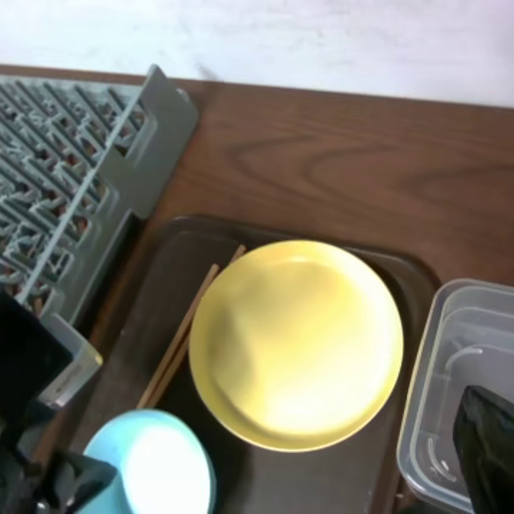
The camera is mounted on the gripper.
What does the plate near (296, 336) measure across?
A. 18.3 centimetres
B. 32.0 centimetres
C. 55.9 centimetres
A. 18.3 centimetres
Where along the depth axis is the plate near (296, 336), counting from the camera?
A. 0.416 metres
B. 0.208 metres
A. 0.416 metres
